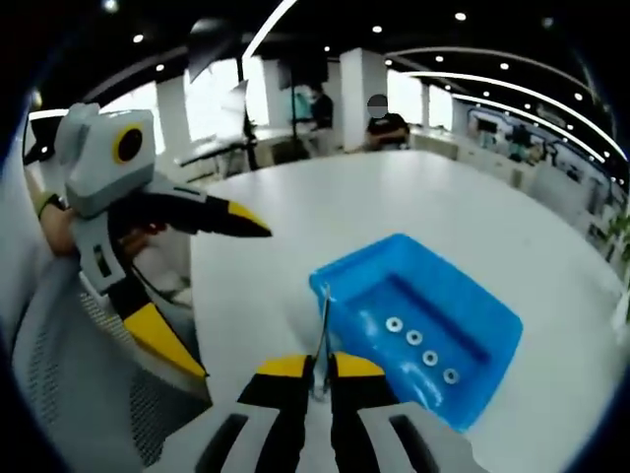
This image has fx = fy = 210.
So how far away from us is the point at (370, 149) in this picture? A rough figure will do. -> 213 centimetres.
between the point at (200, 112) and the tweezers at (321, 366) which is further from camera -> The point at (200, 112).
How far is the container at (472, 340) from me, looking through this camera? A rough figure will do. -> 15 centimetres.
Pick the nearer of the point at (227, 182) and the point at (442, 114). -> The point at (227, 182).
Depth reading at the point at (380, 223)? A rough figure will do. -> 34 centimetres.
